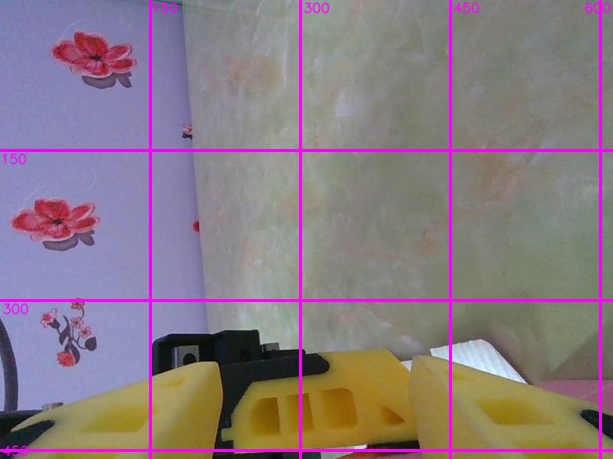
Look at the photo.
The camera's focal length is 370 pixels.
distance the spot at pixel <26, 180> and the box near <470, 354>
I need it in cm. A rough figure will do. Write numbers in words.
Sixty-seven centimetres

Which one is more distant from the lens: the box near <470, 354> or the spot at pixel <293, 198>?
The spot at pixel <293, 198>

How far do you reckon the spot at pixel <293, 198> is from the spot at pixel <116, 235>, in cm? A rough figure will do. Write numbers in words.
Forty-six centimetres

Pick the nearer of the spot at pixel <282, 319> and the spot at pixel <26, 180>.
The spot at pixel <282, 319>

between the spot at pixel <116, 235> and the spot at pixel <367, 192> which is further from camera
The spot at pixel <116, 235>

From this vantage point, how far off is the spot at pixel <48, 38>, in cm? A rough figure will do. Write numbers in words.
Fifty-seven centimetres

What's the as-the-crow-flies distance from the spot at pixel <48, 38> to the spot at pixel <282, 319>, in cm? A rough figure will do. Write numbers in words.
Fifty-eight centimetres

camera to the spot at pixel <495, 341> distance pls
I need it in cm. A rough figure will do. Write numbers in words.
Sixteen centimetres

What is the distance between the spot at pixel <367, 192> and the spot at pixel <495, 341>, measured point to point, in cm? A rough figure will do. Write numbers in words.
Eleven centimetres

